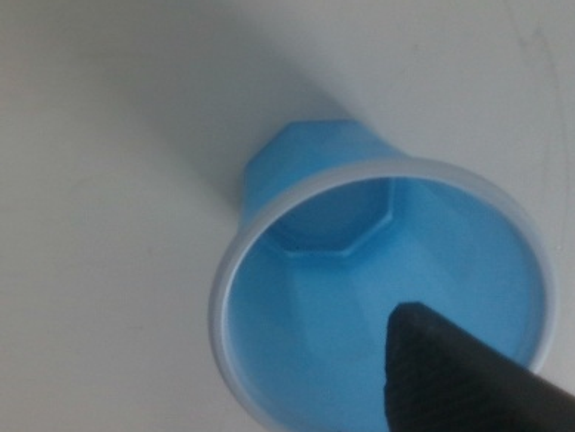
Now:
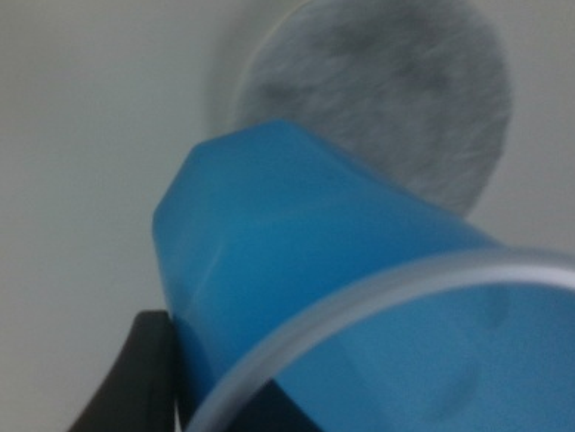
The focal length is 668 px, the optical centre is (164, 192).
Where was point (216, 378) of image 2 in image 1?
on the gripper
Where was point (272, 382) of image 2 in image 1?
on the gripper
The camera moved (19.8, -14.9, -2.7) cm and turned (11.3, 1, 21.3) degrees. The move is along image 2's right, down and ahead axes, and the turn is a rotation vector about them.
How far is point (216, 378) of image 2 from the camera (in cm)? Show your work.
Match in image 1: it moves with the camera, so can't triangulate
Depth ≈ 10.0 cm
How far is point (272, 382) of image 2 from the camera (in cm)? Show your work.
Match in image 1: it moves with the camera, so can't triangulate
Depth ≈ 9.0 cm
